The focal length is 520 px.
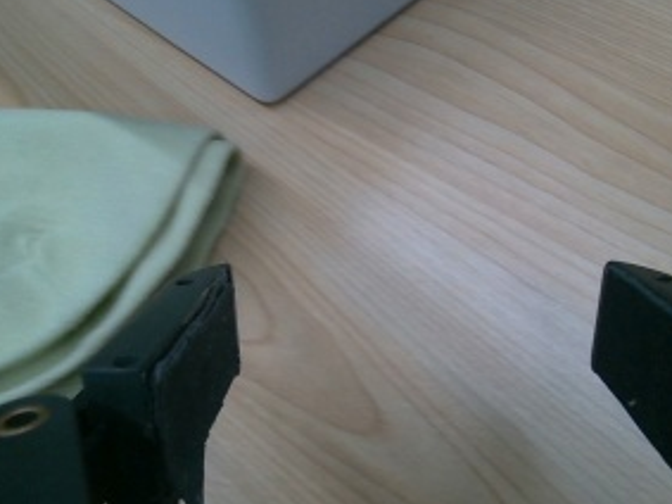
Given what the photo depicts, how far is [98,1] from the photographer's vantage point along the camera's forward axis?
214 millimetres

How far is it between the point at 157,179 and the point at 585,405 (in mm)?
129

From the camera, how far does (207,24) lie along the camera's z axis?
16.4cm

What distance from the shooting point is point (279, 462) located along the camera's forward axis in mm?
122

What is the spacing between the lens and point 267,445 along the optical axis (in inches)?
4.90

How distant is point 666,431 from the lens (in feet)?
0.241

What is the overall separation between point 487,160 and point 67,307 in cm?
12.6

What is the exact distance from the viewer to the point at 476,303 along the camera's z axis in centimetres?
13.7

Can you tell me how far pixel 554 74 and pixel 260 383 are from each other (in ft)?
0.464

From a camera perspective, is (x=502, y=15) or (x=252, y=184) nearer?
(x=252, y=184)

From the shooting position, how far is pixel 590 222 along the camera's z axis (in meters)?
0.146

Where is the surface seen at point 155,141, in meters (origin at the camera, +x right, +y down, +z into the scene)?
(-0.053, -0.033, 0.157)

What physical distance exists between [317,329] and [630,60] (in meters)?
0.146

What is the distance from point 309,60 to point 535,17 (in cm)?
8.9

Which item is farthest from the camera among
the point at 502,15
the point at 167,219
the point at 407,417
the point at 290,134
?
the point at 502,15

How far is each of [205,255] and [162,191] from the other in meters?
0.021

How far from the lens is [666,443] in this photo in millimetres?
73

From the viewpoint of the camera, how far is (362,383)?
13.0 cm

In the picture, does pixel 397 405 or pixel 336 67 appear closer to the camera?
pixel 397 405

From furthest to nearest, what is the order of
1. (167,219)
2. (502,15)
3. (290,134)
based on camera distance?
(502,15), (290,134), (167,219)

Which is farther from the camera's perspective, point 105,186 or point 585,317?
point 105,186

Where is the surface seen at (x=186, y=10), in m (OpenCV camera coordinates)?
(-0.047, -0.076, 0.167)

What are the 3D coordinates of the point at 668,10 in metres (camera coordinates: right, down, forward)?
(0.126, -0.092, 0.187)
